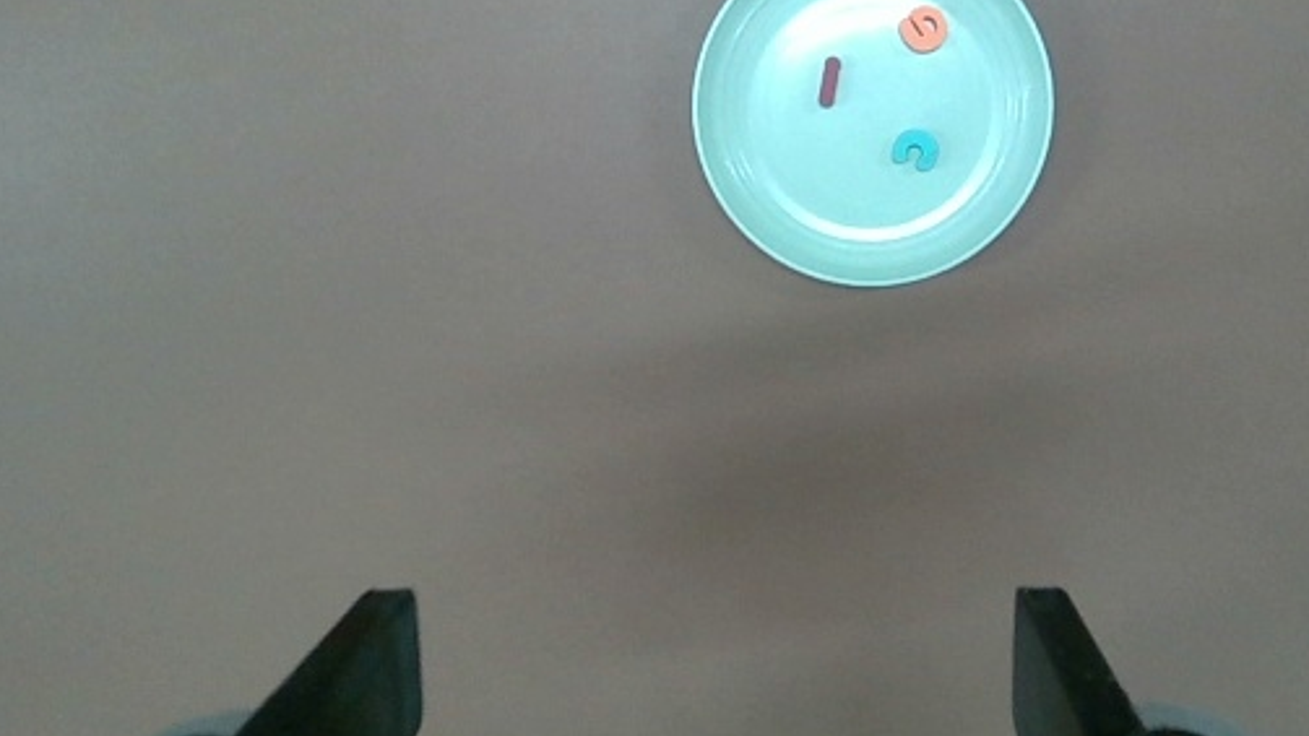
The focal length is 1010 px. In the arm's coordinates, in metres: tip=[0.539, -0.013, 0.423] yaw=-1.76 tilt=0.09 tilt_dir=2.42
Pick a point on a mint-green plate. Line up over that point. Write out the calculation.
Mint-green plate: pixel (813, 178)
Going straight down, the gripper lands at: (798, 218)
Error right in the image ≈ 0.009 m
Error up in the image ≈ 0.022 m
Image right, in the arm's axes = (cos(yaw), sin(yaw)) = (cos(-1.76), sin(-1.76)) = (-0.188, -0.982)
Image up, in the arm's axes = (-sin(yaw), cos(yaw)) = (0.982, -0.188)
Move = error right · image right + error up · image up = 0.009 · (-0.188, -0.982) + 0.022 · (0.982, -0.188) = (0.020, -0.013) m
Goal = tip + move = (0.539, -0.013) + (0.020, -0.013) = (0.559, -0.026) m
Distance to move = √(0.020² + (-0.013)²) = 0.024 m
Lined up already (within 0.02 m)? 0.024 ≥ 0.02, so no
